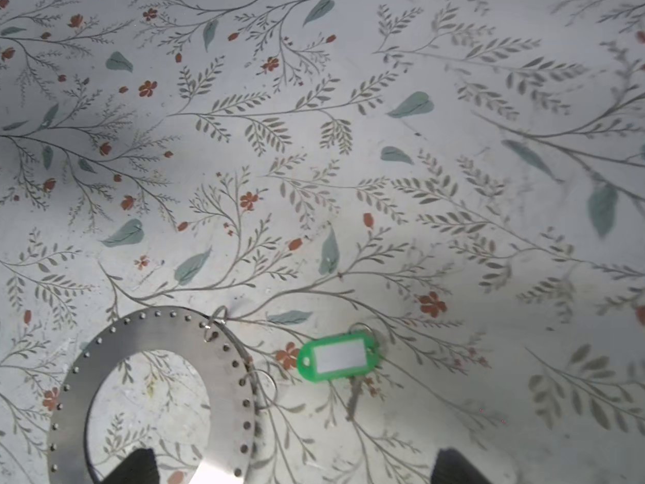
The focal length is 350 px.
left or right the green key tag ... right
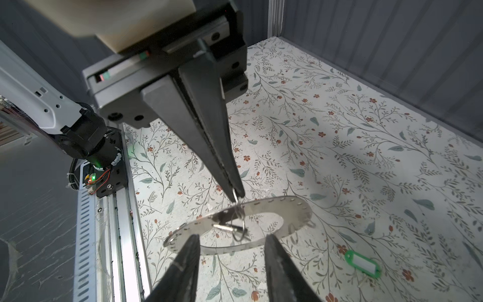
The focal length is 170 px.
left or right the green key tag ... right
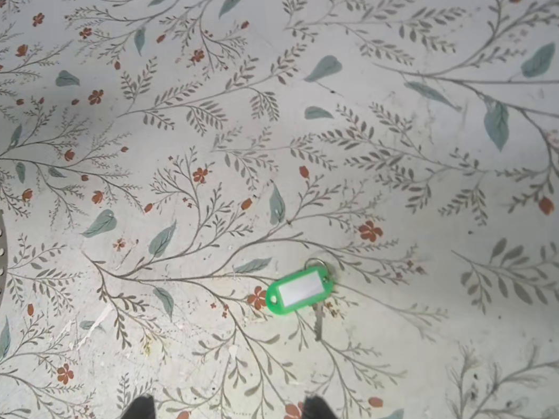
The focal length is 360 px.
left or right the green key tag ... right
